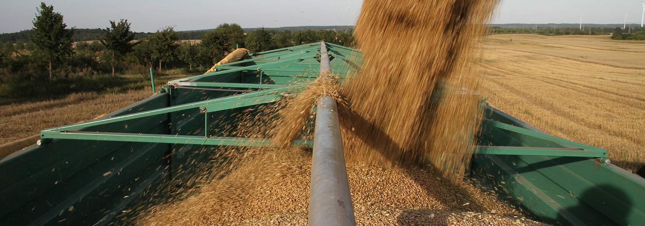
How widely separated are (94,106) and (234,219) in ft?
25.8

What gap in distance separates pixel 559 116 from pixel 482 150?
5.55 metres

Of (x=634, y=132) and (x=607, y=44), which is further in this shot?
(x=607, y=44)

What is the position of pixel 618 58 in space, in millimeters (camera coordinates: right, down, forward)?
(12130, -2219, 15680)

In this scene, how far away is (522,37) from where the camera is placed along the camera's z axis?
28156 mm

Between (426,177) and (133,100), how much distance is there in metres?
8.50

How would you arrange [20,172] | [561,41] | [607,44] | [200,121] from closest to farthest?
1. [20,172]
2. [200,121]
3. [607,44]
4. [561,41]

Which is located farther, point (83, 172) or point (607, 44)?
point (607, 44)

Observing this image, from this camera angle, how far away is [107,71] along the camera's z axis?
2069 centimetres

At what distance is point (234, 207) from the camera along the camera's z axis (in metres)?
2.36

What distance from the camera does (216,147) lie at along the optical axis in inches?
151

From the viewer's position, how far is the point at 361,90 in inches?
90.7

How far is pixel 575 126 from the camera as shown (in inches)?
238

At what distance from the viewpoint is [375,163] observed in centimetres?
246

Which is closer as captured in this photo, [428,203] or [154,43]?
[428,203]

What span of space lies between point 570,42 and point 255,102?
90.2ft

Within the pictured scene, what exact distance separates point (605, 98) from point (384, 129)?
8.55 metres

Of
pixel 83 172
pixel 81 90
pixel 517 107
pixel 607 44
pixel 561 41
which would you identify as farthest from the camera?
pixel 561 41

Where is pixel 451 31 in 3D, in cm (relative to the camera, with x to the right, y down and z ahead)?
(75, -48, 222)

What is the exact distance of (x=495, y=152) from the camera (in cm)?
227

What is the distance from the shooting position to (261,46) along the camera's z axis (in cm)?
2641

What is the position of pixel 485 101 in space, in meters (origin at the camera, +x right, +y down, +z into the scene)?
(1.35, -0.10, 3.17)

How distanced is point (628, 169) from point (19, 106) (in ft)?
37.3
